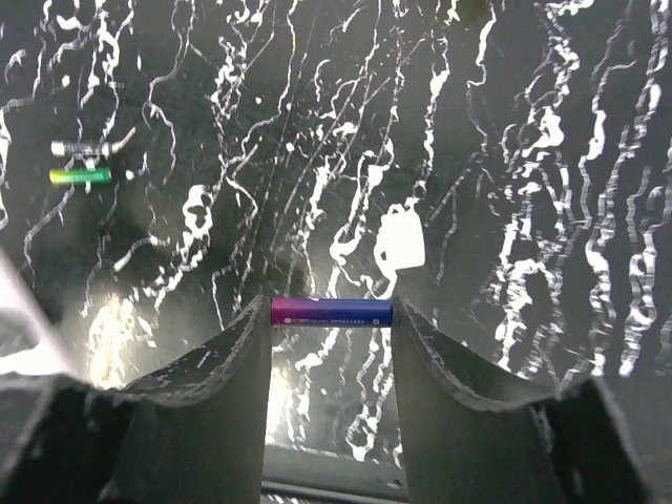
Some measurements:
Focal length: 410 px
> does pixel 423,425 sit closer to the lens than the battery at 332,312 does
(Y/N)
Y
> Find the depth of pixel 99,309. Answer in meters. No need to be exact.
around 0.33 m
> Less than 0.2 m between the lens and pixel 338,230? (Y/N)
N
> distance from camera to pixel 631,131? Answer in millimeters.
around 425 mm
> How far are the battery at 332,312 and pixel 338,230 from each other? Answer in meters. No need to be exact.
around 0.23 m
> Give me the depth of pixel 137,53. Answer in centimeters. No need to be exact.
around 34 cm
